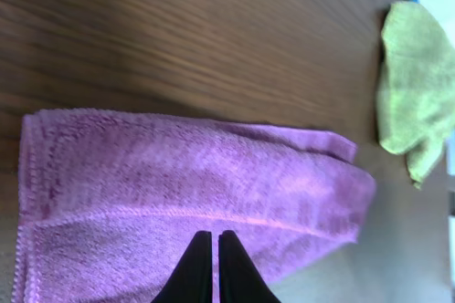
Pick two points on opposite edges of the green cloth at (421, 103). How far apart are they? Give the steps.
True size ≈ 28.2 cm
Edges: (416, 184), (428, 13)
Size in the image = √((428 - 416)² + (184 - 13)²) = 171 px
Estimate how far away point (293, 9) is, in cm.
28.5
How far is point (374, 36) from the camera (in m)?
0.422
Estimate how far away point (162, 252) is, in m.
0.169
